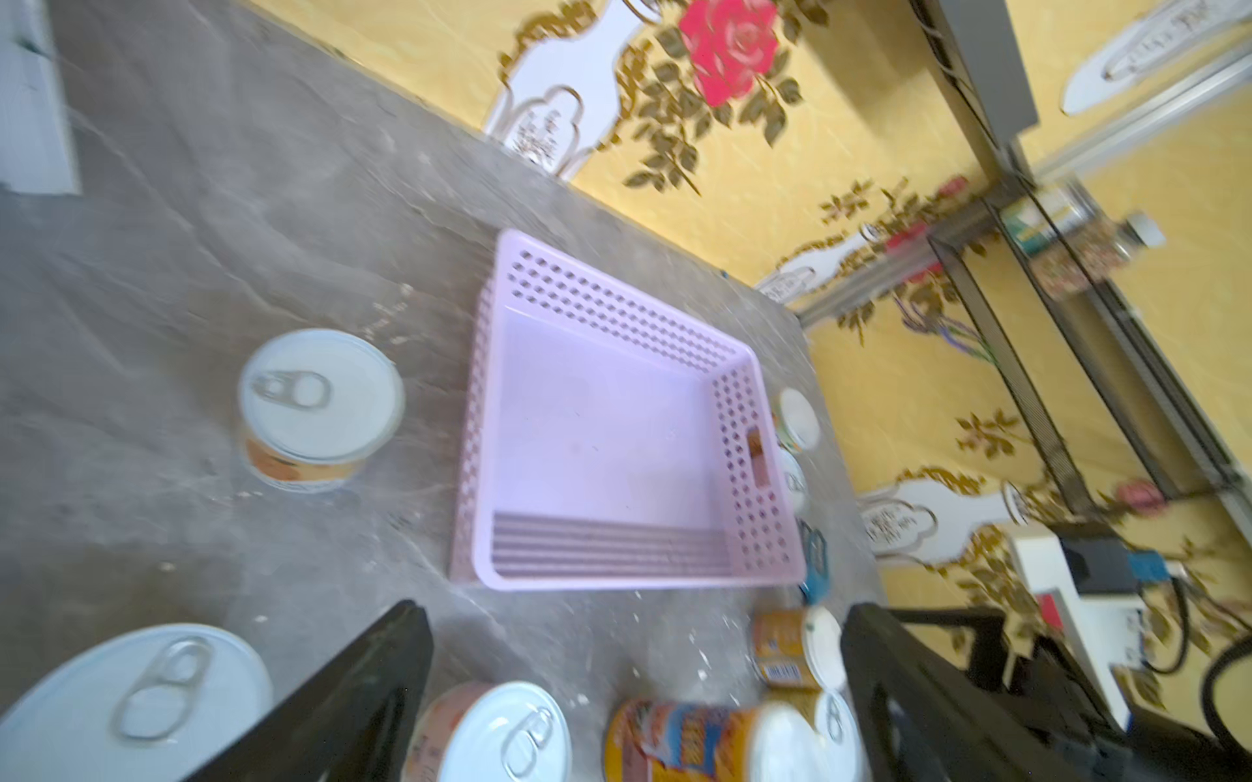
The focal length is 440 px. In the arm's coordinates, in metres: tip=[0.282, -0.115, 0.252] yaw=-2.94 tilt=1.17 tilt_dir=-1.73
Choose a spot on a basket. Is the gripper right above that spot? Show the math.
Basket: pixel (623, 487)
Going straight down, the gripper lands at: (360, 660)
Error right in the image ≈ 0.194 m
Error up in the image ≈ 0.141 m
Image right, in the arm's axes = (cos(yaw), sin(yaw)) = (cos(-2.94), sin(-2.94)) = (-0.980, -0.200)
Image up, in the arm's axes = (-sin(yaw), cos(yaw)) = (0.200, -0.980)
Move = error right × image right + error up × image up = 0.194 × (-0.980, -0.200) + 0.141 × (0.200, -0.980) = (-0.162, -0.177) m
New position = tip + move = (0.282, -0.115) + (-0.162, -0.177) = (0.120, -0.292) m
Distance to move = √((-0.162)² + (-0.177)²) = 0.240 m
Lined up (within 0.02 m)? 0.240 ≥ 0.02, so no
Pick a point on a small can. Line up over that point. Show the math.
Small can: pixel (319, 384)
Going straight down, the gripper lands at: (360, 660)
Error right in the image ≈ -0.070 m
Error up in the image ≈ 0.121 m
Image right, in the arm's axes = (cos(yaw), sin(yaw)) = (cos(-2.94), sin(-2.94)) = (-0.980, -0.200)
Image up, in the arm's axes = (-sin(yaw), cos(yaw)) = (0.200, -0.980)
Move = error right × image right + error up × image up = -0.070 × (-0.980, -0.200) + 0.121 × (0.200, -0.980) = (0.093, -0.105) m
New position = tip + move = (0.282, -0.115) + (0.093, -0.105) = (0.375, -0.220) m
Distance to move = √(0.093² + (-0.105)²) = 0.140 m
Lined up already (within 0.02 m)? 0.140 ≥ 0.02, so no
